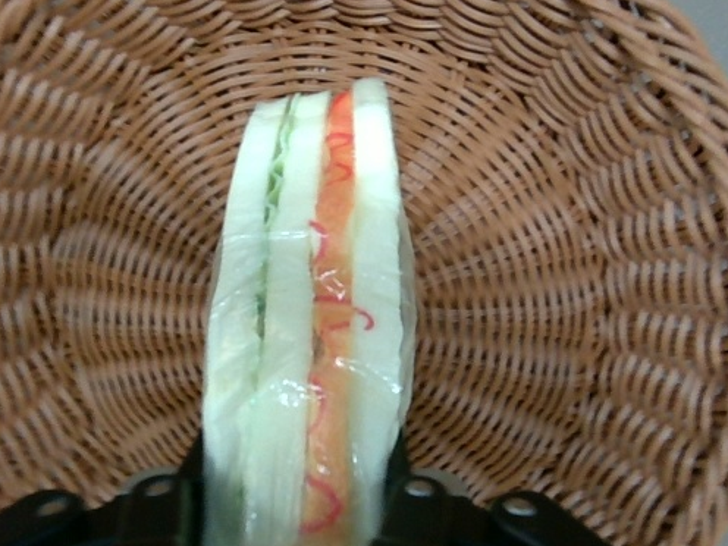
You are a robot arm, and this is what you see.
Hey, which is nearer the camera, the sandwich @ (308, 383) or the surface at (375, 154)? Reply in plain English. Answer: Depth-wise, of the sandwich @ (308, 383) and the surface at (375, 154), the nearer is the sandwich @ (308, 383).
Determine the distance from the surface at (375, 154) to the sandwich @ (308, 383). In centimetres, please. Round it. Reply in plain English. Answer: Measured point to point, the surface at (375, 154) and the sandwich @ (308, 383) are 7 cm apart.
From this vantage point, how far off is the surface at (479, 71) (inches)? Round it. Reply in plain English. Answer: From the viewpoint of this photo, the surface at (479, 71) is 8 in away.
